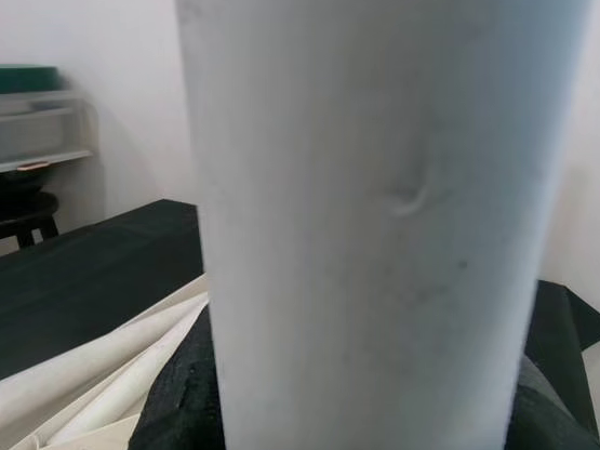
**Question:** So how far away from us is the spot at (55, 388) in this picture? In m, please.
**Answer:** 0.355 m

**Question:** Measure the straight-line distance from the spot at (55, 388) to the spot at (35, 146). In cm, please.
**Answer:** 68.4 cm

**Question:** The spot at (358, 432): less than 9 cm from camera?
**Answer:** yes

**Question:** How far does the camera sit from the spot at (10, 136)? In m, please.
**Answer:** 0.842 m

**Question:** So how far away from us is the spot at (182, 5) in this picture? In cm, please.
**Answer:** 5.1 cm

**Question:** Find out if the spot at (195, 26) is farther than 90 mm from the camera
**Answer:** no

